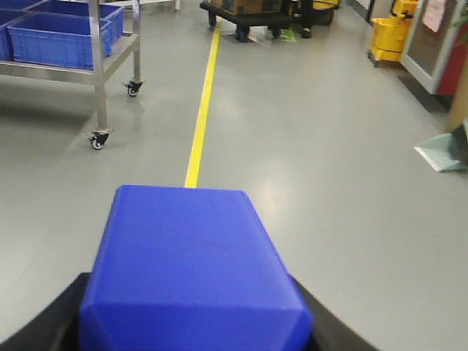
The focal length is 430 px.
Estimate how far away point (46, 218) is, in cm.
175.4
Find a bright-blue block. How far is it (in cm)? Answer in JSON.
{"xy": [194, 313], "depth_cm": 8.7}
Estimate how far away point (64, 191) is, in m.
1.914
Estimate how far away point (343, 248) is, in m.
1.709
